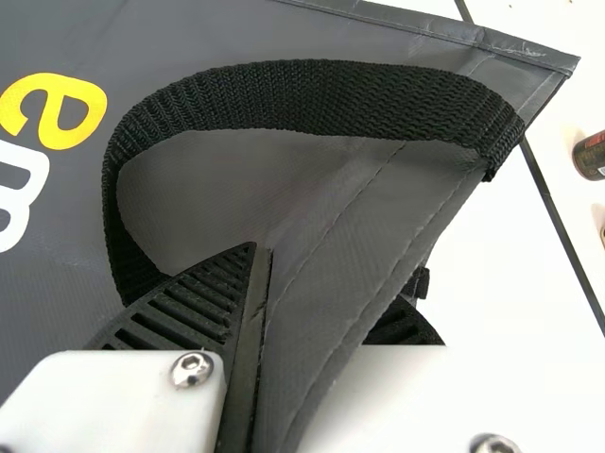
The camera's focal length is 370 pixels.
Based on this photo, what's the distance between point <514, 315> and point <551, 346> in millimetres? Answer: 59 mm.
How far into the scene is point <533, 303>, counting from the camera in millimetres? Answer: 427 mm.
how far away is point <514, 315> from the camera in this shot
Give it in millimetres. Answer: 416 mm.
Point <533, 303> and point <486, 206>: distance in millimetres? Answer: 125 mm.
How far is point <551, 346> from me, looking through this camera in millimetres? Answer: 421 mm.
